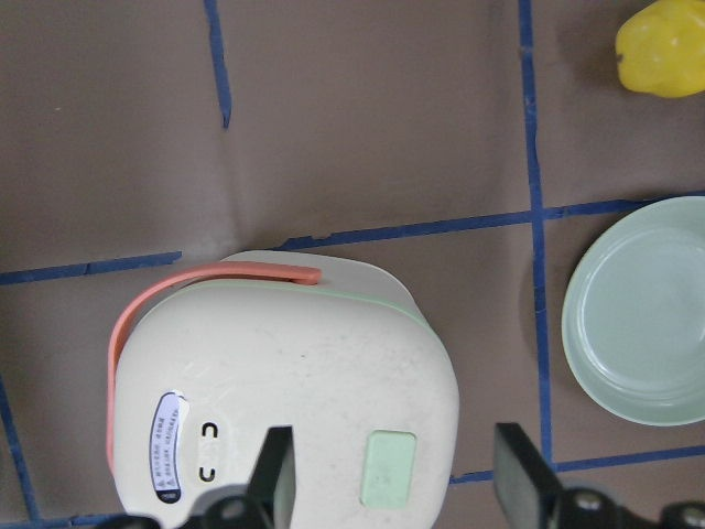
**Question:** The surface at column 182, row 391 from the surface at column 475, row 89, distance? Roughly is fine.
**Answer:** 0.31 meters

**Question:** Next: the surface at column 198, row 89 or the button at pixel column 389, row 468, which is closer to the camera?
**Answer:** the button at pixel column 389, row 468

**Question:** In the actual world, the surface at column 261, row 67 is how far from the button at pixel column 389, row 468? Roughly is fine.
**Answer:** 0.31 meters

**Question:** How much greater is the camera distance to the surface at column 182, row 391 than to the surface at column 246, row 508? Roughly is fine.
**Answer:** 0.15 meters

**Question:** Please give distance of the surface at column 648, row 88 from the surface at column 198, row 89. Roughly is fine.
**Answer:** 0.34 meters

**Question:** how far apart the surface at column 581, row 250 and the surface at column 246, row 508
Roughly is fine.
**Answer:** 0.39 meters

